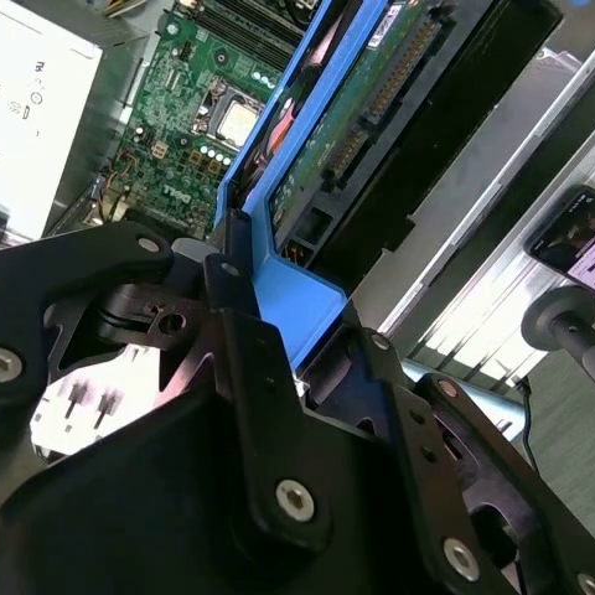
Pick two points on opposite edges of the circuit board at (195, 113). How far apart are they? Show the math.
Actual span ≈ 16.0 cm
Endpoints: (154, 216), (224, 43)
Span in the image = √((224 − 154)² + (216 − 43)²) = 187 px
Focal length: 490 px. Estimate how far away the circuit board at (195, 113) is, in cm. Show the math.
Depth = focal length × actual span / span in the image = 490 × 16.0 / 187 = 41.9 cm
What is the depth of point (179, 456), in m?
0.07
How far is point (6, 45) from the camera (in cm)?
26.0
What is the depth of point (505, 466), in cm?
10.0
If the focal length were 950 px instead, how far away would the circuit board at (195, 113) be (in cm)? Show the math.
Depth = focal length × actual span / span in the image = 950 × 16.0 / 187 = 81.3 cm
